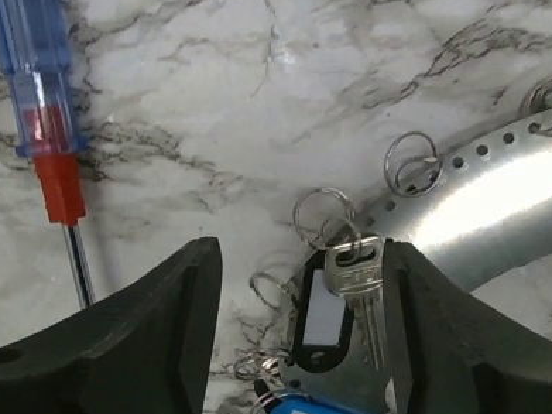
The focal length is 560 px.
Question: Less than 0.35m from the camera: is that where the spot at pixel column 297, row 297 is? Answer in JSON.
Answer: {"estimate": true}

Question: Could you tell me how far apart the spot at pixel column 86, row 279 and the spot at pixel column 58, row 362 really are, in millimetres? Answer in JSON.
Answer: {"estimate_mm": 147}

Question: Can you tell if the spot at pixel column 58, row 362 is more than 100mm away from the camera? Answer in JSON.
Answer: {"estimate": false}

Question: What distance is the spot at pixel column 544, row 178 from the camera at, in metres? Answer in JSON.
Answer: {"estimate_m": 0.193}

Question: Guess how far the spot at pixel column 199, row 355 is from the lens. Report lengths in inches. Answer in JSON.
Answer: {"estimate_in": 4.8}

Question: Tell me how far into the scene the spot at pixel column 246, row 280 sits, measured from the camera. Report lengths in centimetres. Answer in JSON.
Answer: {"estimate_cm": 22.0}

